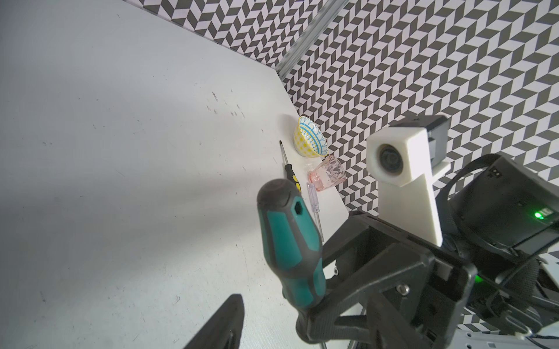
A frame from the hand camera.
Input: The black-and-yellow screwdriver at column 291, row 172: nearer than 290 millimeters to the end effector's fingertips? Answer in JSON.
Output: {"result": false}
